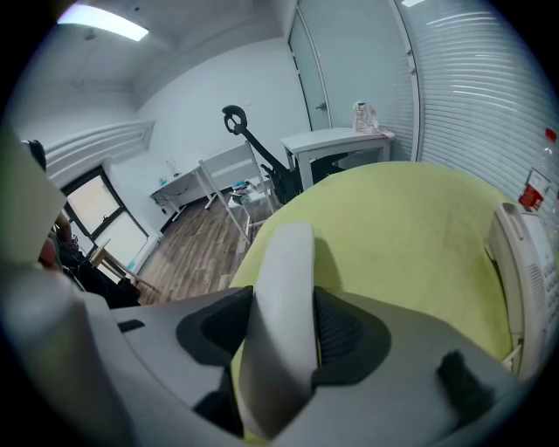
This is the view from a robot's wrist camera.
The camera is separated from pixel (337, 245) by 16.3 centimetres.
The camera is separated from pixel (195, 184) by 241.8 centimetres.
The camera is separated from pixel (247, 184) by 118.3 centimetres.
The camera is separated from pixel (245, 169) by 86.0 centimetres.
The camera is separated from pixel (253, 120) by 195.5 centimetres.
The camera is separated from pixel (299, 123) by 203.8 centimetres.
